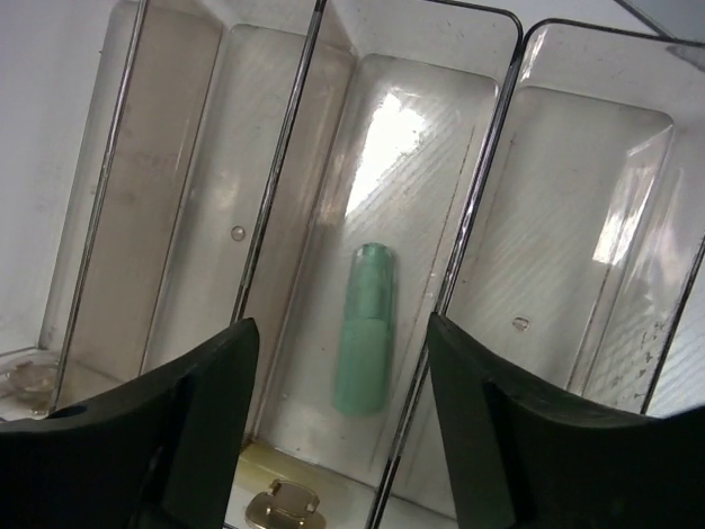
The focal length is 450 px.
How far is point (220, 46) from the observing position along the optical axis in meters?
0.250

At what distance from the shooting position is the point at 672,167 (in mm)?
202

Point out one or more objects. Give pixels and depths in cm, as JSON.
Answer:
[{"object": "green pen", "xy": [364, 333], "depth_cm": 22.6}]

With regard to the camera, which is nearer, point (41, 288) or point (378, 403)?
point (378, 403)

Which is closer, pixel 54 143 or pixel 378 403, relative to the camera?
pixel 378 403

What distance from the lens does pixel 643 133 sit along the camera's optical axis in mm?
204

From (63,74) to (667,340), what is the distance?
36.6 centimetres

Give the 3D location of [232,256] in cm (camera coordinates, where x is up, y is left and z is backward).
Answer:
(0.5, 6.7, -25.1)

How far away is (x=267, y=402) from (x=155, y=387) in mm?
167

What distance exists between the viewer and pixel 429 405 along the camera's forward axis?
22.4 cm

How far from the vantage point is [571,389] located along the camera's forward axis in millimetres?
213

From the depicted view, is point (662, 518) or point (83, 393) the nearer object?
point (662, 518)

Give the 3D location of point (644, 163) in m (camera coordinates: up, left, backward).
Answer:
(0.047, -0.136, -0.204)

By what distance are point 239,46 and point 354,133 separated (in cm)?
8.3

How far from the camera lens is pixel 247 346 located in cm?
13.7

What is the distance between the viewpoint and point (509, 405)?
0.076 meters

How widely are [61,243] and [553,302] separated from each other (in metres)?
0.287

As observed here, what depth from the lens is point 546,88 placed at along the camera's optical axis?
0.214 metres
